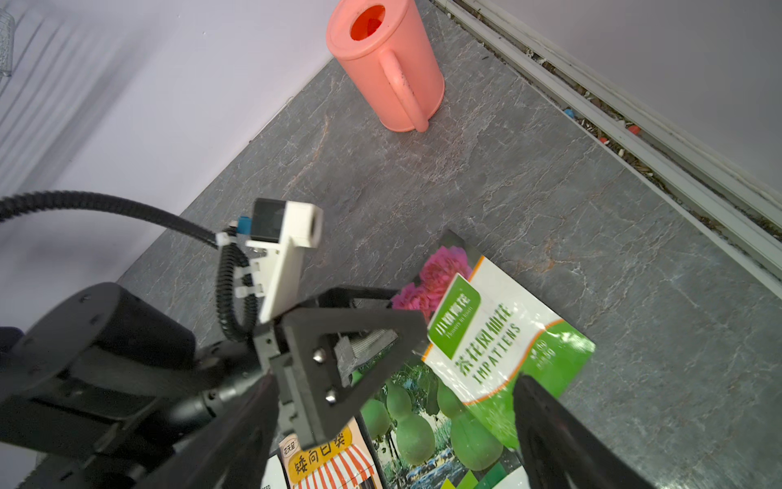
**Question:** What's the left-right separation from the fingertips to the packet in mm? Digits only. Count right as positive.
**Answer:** +86

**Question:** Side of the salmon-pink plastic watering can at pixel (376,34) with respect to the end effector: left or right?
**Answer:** left

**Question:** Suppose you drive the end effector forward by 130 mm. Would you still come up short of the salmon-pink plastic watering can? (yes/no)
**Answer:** Yes

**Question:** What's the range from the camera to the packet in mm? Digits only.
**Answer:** 226

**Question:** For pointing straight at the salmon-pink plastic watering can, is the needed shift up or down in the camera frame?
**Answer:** up

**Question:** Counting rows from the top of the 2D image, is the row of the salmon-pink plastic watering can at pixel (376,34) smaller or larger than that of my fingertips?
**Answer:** Smaller

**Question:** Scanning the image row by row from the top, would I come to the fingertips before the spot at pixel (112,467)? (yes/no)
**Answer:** Yes

